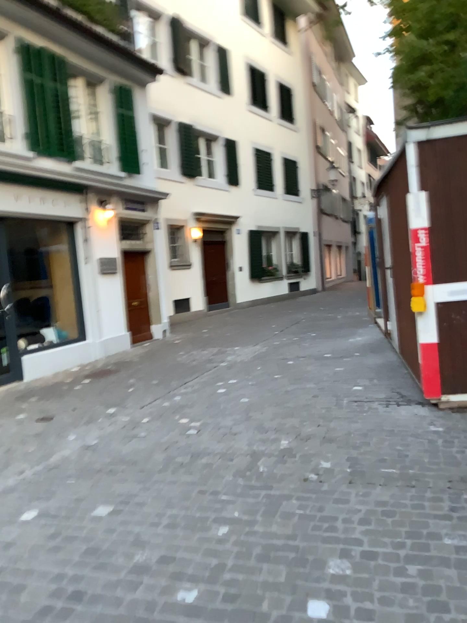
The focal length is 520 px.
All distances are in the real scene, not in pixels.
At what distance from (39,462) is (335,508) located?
2.50 m

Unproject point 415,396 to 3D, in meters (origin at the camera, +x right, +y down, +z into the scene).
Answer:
(1.72, 0.86, 4.83)

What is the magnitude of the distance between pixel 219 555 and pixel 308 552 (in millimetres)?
442

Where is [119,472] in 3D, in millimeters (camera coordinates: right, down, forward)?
(-828, 1224, 3777)

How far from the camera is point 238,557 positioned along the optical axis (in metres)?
2.51

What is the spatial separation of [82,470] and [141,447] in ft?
1.71

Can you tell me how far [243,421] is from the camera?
4.71 m

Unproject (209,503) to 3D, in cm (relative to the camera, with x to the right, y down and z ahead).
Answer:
(-14, 120, 312)

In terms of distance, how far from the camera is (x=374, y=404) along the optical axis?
188 inches

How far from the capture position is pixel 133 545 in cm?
273

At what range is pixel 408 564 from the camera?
7.52 feet

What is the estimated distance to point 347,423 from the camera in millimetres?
4312

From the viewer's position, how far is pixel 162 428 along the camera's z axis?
4719 mm

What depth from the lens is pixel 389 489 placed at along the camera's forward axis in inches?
120

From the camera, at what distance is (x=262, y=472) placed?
349 centimetres
